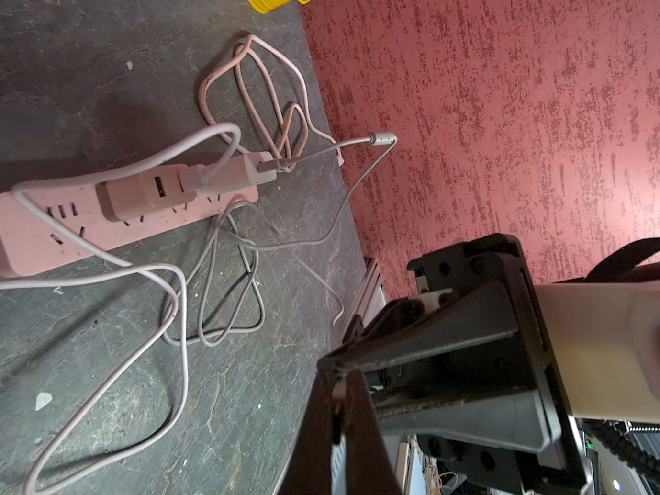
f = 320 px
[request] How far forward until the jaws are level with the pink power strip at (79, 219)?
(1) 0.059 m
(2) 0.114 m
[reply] 2
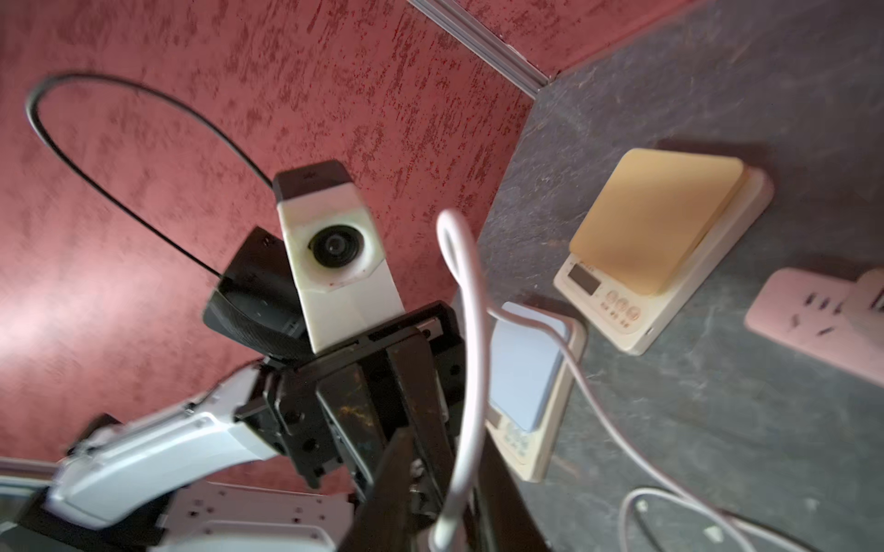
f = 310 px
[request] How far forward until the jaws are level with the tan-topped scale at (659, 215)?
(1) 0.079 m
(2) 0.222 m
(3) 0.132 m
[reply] 2
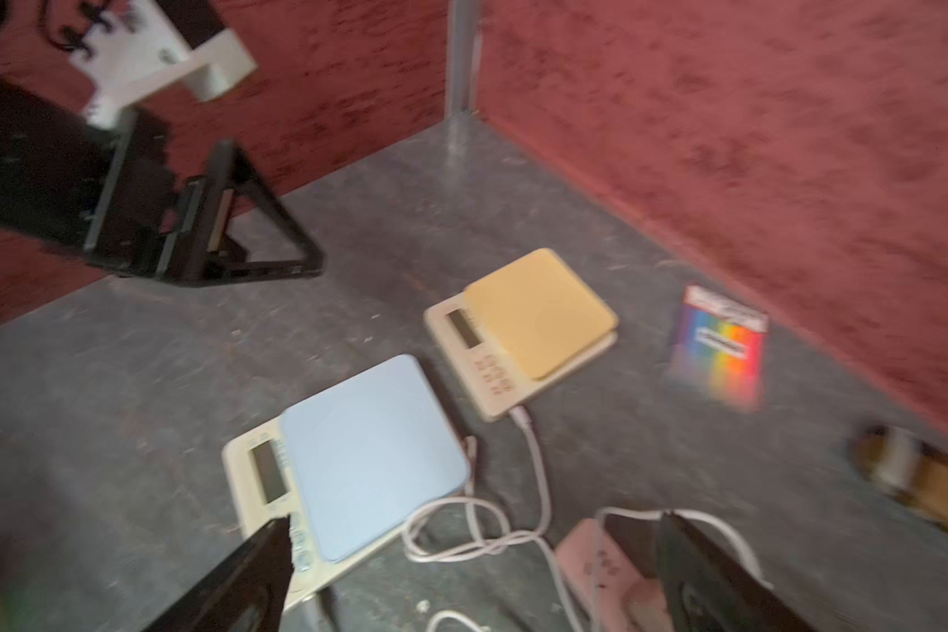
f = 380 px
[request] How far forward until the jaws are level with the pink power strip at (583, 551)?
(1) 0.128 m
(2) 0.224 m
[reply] 1
